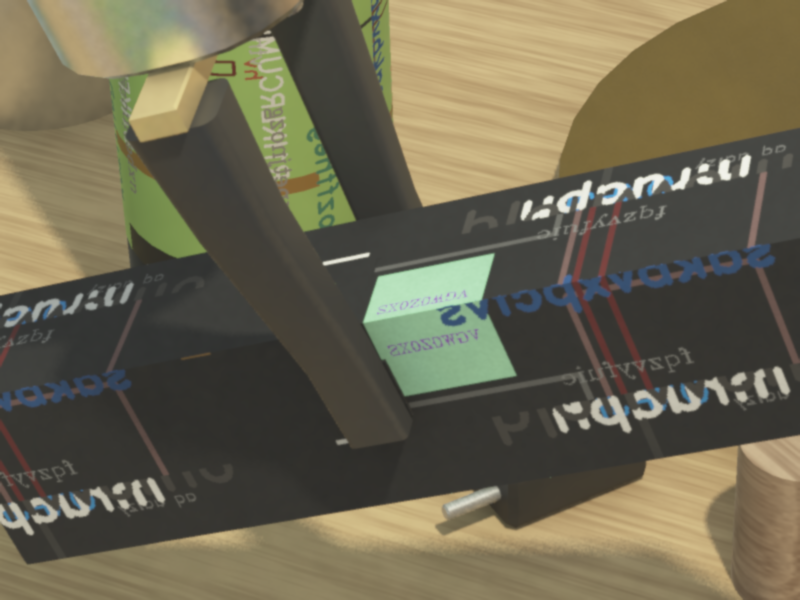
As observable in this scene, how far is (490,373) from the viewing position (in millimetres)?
587

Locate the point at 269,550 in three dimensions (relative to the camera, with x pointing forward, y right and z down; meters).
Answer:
(0.763, -0.034, 0.066)

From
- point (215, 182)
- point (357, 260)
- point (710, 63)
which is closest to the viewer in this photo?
point (215, 182)

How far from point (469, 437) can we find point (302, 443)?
0.036 metres

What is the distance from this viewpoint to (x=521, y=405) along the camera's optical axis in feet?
1.938

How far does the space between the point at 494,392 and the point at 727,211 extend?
0.062 m

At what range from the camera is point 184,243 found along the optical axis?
77.8 cm

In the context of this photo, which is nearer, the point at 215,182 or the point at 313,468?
the point at 215,182

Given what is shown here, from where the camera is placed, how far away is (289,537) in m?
0.767

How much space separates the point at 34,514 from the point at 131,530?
0.022 metres

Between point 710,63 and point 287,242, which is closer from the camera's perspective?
point 287,242

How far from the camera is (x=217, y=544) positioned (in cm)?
76.6

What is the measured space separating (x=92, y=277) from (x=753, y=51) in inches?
13.19

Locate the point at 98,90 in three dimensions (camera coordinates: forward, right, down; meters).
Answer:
(0.917, -0.095, -0.066)

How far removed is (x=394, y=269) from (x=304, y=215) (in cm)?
17.5

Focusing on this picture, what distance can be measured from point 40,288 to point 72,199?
9.64 inches

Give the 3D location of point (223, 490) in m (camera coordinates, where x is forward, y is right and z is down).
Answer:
(0.623, -0.038, 0.041)

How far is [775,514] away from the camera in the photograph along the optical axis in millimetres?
717

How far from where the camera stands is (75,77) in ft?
2.985

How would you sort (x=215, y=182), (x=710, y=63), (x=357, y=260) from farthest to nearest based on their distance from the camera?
(x=710, y=63) → (x=357, y=260) → (x=215, y=182)

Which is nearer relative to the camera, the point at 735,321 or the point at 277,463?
the point at 735,321

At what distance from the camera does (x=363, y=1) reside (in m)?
0.746

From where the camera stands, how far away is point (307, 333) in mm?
570
